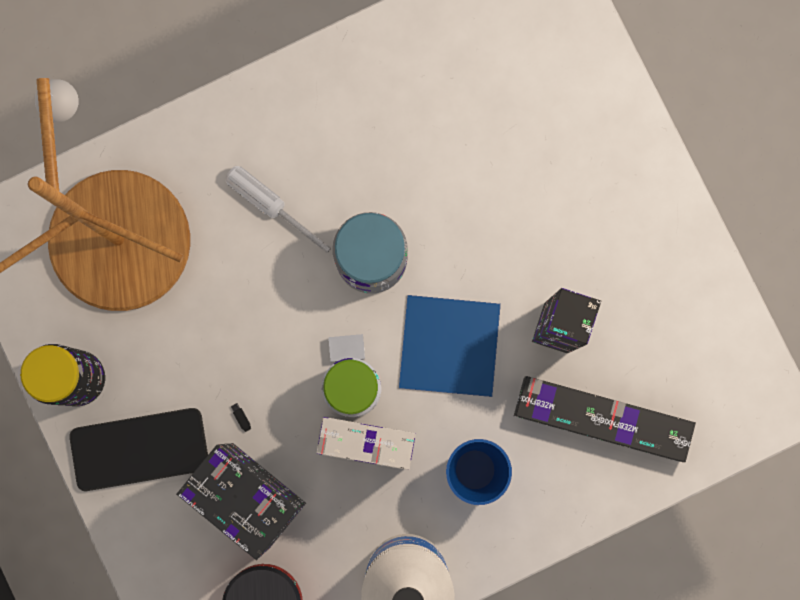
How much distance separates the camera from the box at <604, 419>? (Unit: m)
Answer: 1.7 meters
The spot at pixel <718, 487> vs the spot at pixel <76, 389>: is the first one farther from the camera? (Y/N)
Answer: Y
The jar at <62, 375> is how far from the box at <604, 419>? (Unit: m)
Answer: 0.6 meters
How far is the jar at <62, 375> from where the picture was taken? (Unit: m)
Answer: 1.6 meters
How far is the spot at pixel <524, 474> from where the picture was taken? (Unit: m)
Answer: 1.8 meters
